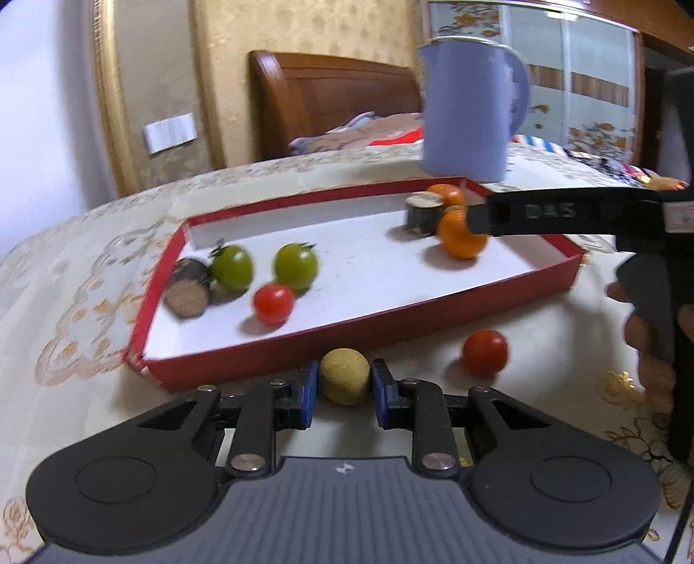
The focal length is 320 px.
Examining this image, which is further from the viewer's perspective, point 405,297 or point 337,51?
point 337,51

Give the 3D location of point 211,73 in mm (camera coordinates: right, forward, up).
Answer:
(-442, 841, 721)

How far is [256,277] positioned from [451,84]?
398 millimetres

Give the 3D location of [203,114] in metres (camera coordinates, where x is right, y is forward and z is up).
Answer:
(-0.468, 0.894, 0.581)

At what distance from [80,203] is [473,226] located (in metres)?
1.012

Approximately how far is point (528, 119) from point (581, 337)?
11.994ft

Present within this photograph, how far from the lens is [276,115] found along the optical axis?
3.637 feet

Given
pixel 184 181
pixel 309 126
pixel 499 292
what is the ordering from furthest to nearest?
1. pixel 309 126
2. pixel 184 181
3. pixel 499 292

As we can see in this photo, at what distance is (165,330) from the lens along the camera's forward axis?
19.7 centimetres

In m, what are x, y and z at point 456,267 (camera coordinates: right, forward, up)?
(0.092, 0.254, 0.018)

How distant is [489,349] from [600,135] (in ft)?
12.198

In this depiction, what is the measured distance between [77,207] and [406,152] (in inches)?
35.59

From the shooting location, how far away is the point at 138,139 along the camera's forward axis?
0.723 meters

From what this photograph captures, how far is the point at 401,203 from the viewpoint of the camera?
13.58 inches

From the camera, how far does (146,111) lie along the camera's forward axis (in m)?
0.711

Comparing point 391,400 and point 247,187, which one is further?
point 247,187

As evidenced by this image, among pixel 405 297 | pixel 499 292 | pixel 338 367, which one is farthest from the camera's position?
pixel 405 297

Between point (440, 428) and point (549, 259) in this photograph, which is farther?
point (549, 259)

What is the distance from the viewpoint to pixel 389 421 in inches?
3.91

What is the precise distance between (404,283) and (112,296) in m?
0.268

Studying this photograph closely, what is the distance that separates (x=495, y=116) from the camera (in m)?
0.406

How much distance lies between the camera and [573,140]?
251.0 centimetres

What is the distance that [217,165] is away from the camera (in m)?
1.015
